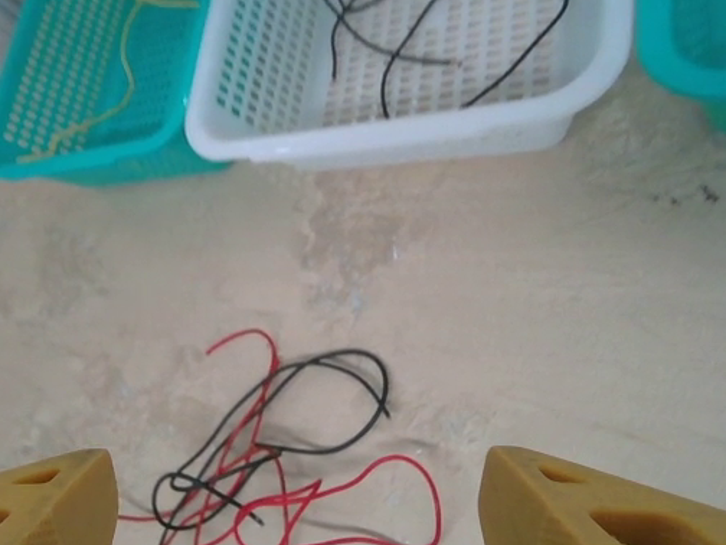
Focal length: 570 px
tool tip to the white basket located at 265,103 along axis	37.3 cm.
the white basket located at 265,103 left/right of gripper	Left.
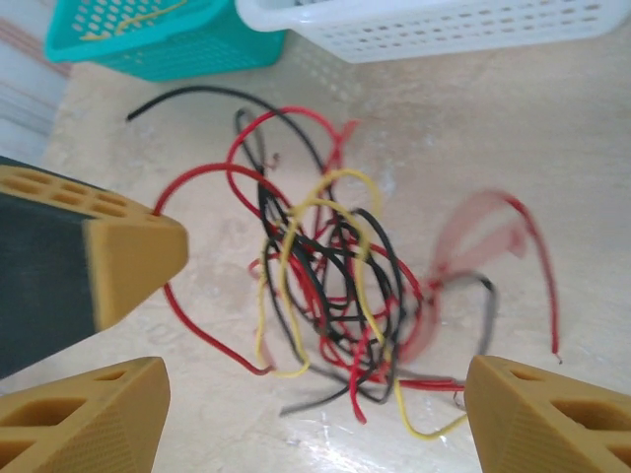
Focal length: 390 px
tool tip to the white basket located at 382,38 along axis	23.1 cm.
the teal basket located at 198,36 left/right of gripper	Left.
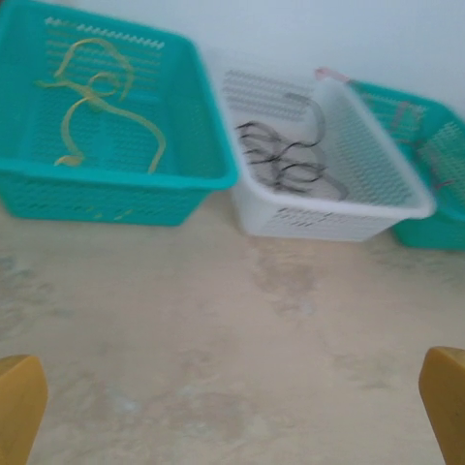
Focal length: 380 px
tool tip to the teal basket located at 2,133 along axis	34.2 cm.
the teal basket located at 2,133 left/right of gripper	Left.
